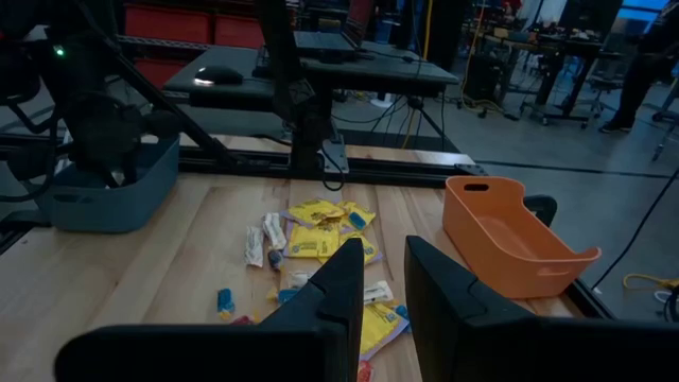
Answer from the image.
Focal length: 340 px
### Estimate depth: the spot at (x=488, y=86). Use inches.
I'd estimate 180.6 in.

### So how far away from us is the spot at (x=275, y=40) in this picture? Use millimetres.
It's about 510 mm away.

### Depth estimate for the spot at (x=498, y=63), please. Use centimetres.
About 445.0 cm.

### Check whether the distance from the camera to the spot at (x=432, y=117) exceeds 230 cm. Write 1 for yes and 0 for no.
1

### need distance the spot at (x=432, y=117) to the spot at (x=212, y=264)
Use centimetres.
Around 376.2 cm.

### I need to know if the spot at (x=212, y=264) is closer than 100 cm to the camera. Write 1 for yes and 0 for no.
1

